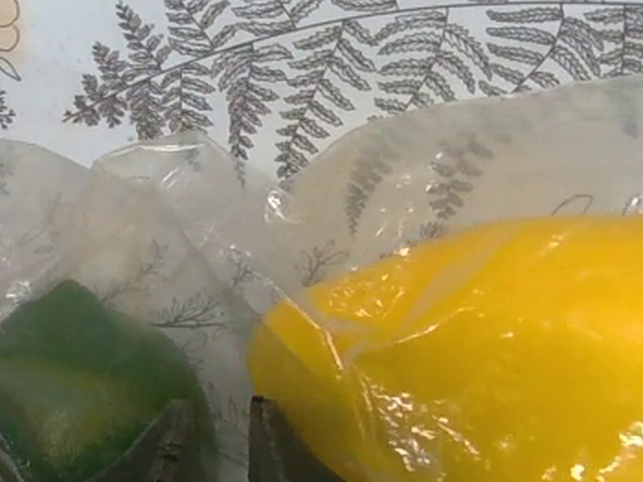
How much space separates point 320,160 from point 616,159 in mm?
68

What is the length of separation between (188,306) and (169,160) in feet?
0.127

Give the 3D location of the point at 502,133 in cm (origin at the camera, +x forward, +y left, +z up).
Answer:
(18.1, -4.2, 2.5)

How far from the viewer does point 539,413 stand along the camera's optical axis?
12.9cm

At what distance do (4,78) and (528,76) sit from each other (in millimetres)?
135

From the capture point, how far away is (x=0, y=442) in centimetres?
13.9

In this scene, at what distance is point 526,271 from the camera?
139 millimetres

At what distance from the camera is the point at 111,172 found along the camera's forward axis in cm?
19.2

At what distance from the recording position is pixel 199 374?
19.3 cm

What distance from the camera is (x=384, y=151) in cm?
18.4

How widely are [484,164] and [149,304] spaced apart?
0.093 m

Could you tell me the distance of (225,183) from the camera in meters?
0.189

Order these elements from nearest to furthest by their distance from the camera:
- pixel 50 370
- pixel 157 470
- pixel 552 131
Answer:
pixel 157 470, pixel 50 370, pixel 552 131

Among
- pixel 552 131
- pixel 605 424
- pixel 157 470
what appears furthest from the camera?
pixel 552 131

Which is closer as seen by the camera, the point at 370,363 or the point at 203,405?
the point at 370,363

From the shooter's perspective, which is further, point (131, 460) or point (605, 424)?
point (605, 424)

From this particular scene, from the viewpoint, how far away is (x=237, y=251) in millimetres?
188

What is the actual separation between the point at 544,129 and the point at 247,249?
7.6cm

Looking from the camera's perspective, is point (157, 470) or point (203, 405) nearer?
point (157, 470)

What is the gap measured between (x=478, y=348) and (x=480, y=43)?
80 millimetres

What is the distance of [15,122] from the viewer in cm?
19.5

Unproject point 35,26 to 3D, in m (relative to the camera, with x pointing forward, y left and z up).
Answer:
(0.193, 0.077, 0.058)

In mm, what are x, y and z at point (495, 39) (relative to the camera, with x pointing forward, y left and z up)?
(180, -39, 46)
